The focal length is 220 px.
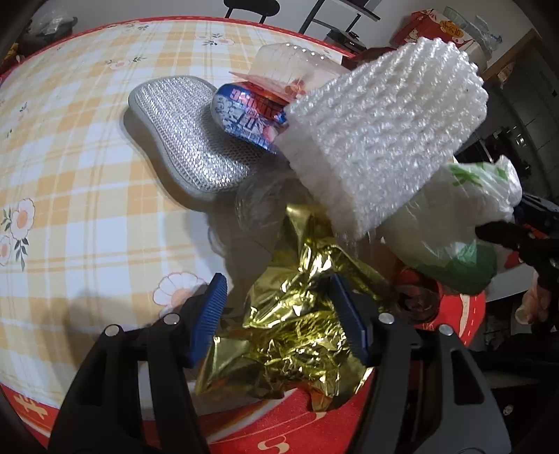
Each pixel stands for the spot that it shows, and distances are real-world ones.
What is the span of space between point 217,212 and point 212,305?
0.080 meters

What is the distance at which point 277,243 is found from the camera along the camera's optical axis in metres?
0.103

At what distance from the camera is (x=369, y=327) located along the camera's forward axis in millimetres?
70

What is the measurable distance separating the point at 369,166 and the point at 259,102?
0.410 feet

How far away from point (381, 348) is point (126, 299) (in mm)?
144

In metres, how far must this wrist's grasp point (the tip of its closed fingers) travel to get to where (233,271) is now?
0.035

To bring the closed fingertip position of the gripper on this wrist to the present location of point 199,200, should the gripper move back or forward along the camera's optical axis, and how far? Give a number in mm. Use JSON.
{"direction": "forward", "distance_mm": 22}

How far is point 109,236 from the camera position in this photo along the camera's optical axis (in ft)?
0.380

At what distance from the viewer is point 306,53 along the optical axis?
0.439 feet

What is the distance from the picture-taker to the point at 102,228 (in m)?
0.115

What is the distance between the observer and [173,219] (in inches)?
5.52

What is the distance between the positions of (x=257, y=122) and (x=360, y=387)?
219 mm

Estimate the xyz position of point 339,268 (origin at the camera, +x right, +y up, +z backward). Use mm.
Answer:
(36, -27, -124)

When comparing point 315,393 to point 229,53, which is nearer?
point 315,393

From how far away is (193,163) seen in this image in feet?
0.458

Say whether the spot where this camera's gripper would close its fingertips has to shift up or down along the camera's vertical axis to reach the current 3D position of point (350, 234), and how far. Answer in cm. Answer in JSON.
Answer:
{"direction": "up", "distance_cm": 3.0}

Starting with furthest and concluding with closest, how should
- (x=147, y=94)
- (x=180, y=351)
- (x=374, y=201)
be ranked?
1. (x=147, y=94)
2. (x=374, y=201)
3. (x=180, y=351)

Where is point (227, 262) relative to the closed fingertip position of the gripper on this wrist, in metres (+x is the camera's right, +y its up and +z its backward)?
(-0.036, 0.008, -0.015)

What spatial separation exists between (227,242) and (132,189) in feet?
0.280

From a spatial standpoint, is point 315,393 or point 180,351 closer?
point 180,351

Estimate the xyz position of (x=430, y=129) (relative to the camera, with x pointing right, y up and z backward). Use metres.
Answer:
(0.070, 0.044, -0.074)

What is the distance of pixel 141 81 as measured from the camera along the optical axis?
0.169 m

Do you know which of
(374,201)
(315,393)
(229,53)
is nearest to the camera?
(374,201)

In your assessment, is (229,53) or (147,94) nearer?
(147,94)

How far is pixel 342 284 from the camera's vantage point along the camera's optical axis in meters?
0.101

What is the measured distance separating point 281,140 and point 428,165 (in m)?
0.072

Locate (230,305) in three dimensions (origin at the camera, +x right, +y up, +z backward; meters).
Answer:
(-0.033, -0.055, -0.135)
